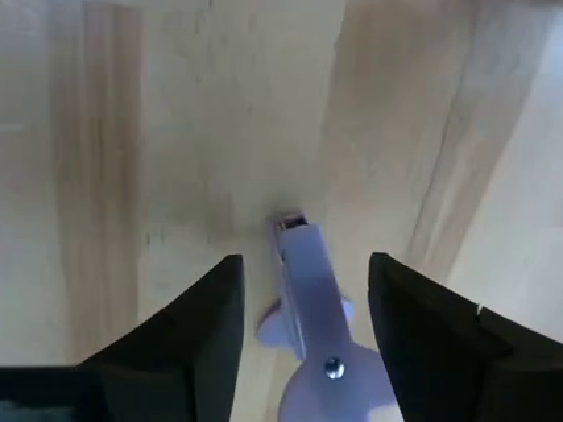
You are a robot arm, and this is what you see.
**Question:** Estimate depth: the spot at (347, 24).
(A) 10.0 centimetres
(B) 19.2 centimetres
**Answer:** (A) 10.0 centimetres

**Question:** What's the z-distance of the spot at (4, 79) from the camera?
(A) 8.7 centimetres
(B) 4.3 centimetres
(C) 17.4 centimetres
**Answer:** (A) 8.7 centimetres

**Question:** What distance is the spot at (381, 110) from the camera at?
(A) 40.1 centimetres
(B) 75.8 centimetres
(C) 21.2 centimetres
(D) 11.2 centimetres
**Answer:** (D) 11.2 centimetres

